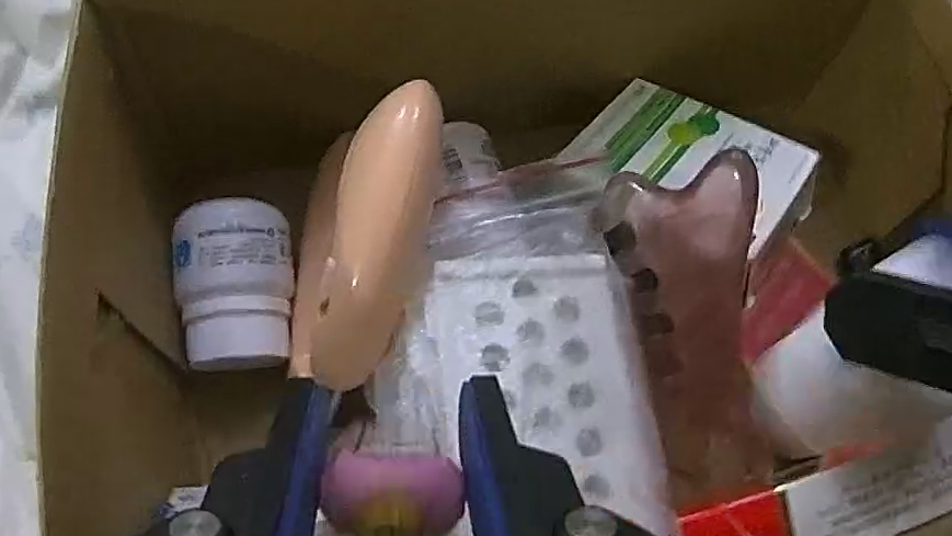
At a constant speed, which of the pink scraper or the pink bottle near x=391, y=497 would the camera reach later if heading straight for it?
the pink scraper

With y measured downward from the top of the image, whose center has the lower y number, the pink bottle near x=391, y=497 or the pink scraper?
the pink scraper

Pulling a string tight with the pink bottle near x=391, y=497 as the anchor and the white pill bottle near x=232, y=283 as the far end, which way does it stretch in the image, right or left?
left

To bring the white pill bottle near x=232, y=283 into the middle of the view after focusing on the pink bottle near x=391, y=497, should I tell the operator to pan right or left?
left

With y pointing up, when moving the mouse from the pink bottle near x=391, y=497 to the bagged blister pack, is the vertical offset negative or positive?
positive

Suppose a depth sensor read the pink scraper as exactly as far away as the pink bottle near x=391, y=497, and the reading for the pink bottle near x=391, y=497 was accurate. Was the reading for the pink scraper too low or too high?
too low

